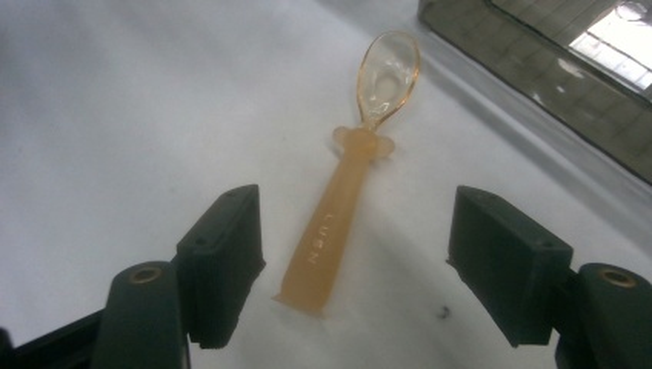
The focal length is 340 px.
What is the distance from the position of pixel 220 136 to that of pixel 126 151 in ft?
0.16

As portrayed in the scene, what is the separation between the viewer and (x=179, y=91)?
0.17 m

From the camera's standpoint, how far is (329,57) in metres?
0.18

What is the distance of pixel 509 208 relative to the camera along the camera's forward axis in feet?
0.27

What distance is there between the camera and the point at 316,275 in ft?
0.41

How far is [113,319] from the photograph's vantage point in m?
0.05

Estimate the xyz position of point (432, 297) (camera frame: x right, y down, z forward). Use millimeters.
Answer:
(41, 43, 127)

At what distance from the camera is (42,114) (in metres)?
0.18

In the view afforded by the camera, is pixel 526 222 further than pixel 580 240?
No

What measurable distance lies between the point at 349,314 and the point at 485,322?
0.05 m

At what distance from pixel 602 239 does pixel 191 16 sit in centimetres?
23.2

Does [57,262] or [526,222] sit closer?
[526,222]

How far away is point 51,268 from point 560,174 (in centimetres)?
22.2

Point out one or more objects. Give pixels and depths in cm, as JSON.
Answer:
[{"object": "spoon", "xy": [346, 191], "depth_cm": 14.0}]

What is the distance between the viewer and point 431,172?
14.6 centimetres

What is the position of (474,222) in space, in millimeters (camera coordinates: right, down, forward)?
(38, 10, 86)

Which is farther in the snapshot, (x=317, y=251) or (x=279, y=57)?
(x=279, y=57)

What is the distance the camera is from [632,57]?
0.509ft
